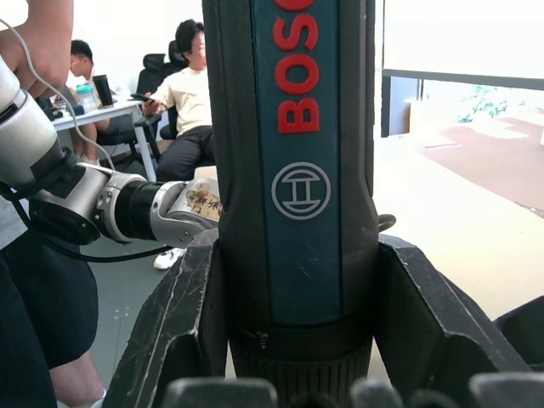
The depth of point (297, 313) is 7.5 centimeters.
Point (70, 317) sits 60.2 centimeters from the camera.
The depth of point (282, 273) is 7.3 centimeters.
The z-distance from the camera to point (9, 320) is 50.2 centimeters.
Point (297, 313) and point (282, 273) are 1.0 centimeters apart.
